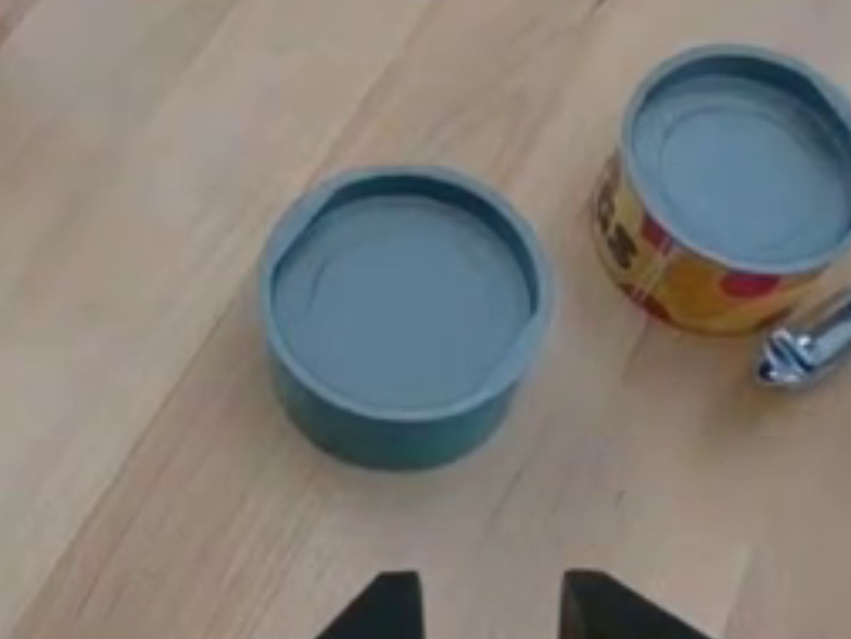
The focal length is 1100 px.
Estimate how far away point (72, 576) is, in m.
0.247
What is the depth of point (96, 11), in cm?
30.2
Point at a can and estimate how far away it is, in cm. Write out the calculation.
Pixel: (744, 174)
Edges: (671, 323), (800, 66)
Size in the image = √((800 − 671)² + (323 − 66)²) = 288 px
True size ≈ 7.0 cm
Distance = focal length × true size / size in the image = 1100 × 7.0 / 288 = 26.7 cm
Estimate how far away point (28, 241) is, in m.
0.276
